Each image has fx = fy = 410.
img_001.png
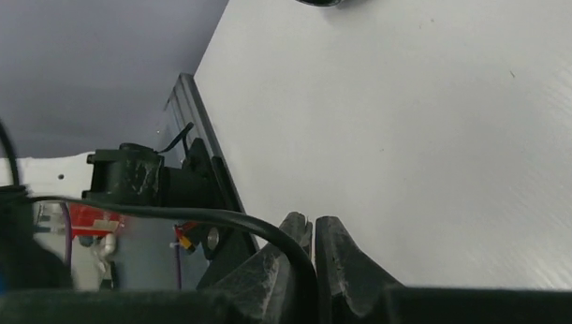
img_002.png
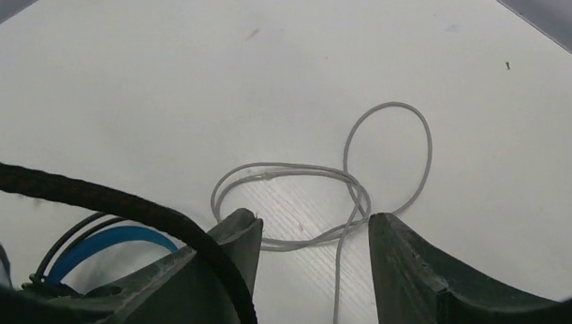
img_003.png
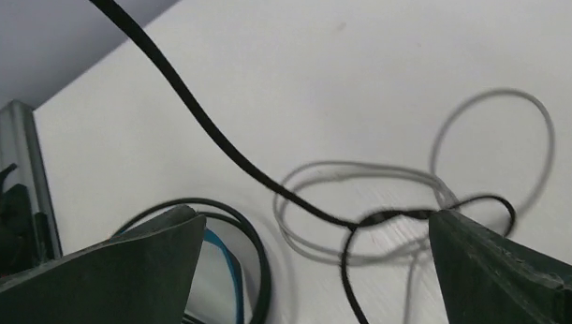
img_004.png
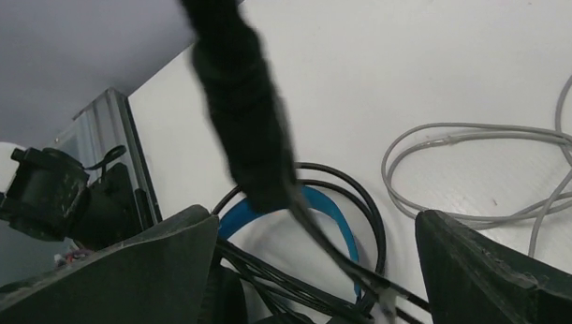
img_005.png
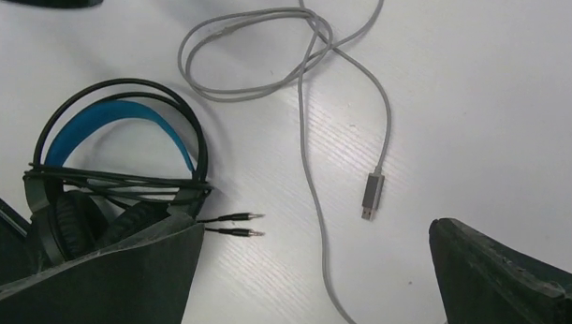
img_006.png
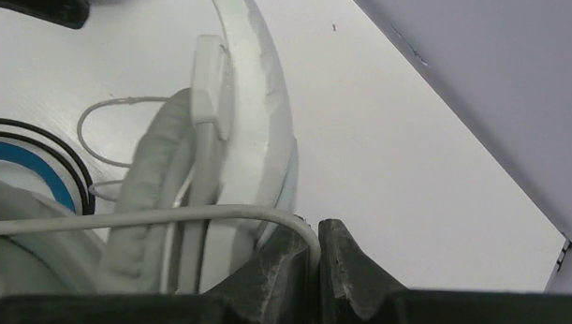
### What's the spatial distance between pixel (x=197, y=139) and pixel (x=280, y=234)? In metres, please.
0.042 metres

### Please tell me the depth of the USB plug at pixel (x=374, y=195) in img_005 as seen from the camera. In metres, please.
0.405 metres

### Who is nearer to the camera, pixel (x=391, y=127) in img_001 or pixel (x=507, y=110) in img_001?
Pixel (x=507, y=110) in img_001

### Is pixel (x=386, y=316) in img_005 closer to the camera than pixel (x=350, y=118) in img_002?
Yes

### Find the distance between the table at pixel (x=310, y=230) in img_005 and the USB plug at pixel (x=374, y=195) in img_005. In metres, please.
0.075 metres

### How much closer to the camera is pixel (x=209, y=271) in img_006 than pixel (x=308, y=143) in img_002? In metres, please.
0.353 metres

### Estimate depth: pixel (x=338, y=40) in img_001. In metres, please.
0.405 metres

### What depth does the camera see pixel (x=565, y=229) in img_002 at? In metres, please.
0.403 metres

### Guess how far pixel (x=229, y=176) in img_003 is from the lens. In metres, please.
0.452 metres

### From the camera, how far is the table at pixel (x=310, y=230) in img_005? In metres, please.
0.422 metres

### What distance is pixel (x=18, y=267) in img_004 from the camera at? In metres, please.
0.615 metres

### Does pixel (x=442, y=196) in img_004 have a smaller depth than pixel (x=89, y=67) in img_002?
Yes

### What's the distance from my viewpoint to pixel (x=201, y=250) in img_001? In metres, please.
0.584 metres

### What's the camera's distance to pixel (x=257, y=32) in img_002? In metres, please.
0.543 metres

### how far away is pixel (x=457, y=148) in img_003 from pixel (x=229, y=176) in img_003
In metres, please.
0.240 metres

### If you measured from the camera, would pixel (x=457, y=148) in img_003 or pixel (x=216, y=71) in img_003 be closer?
Pixel (x=457, y=148) in img_003

